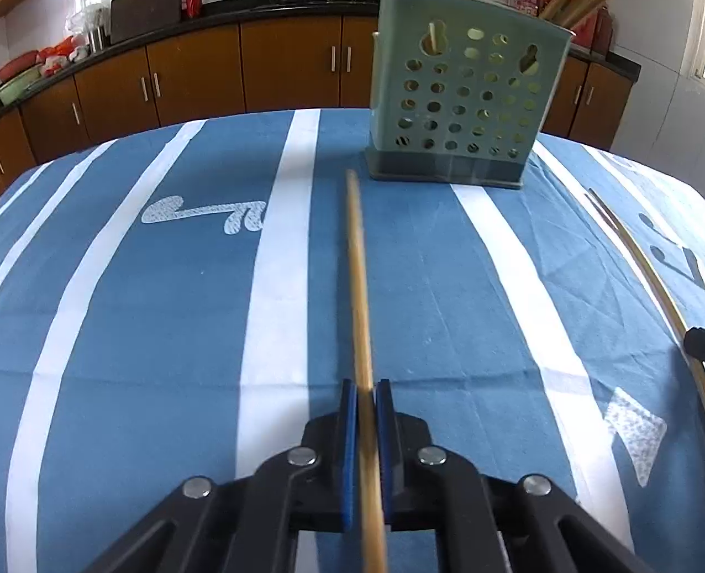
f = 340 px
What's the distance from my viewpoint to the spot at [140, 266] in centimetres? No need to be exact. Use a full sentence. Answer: Measured from the camera, the spot at [140, 266] is 18 centimetres away.
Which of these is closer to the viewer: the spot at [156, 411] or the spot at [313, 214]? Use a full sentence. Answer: Of the spot at [156, 411] and the spot at [313, 214], the one in front from the camera's view is the spot at [156, 411].
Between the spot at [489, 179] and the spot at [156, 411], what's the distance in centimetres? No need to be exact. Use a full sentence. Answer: As the crow flies, the spot at [489, 179] to the spot at [156, 411] is 27 centimetres.
